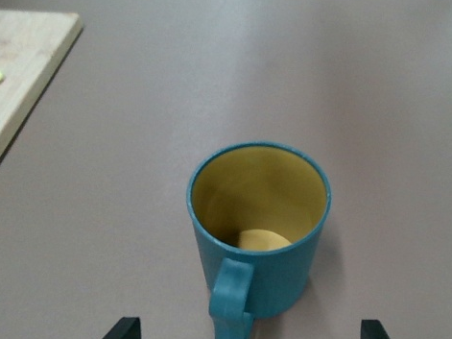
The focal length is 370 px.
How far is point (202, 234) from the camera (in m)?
0.192
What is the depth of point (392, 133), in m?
0.398
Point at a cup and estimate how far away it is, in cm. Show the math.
Pixel: (258, 195)
Edge pixels: (247, 142), (282, 311)
Size in pixels = sqrt((282 - 247)^2 + (311 - 142)^2) = 173 px
Actual size: about 11.5 cm
Depth = focal length * actual size / size in pixels = 370 * 11.5 / 173 = 24.6 cm
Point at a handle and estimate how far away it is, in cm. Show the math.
Pixel: (232, 321)
Edge pixels: (209, 304), (245, 305)
Size in pixels = sqrt((245 - 209)^2 + (305 - 304)^2) = 36 px
Actual size: about 1.8 cm
Depth = focal length * actual size / size in pixels = 370 * 1.8 / 36 = 18.5 cm
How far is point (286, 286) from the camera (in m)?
0.224
